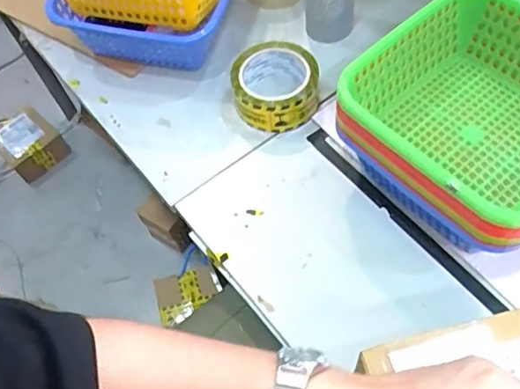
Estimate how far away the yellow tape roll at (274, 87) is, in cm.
66.2
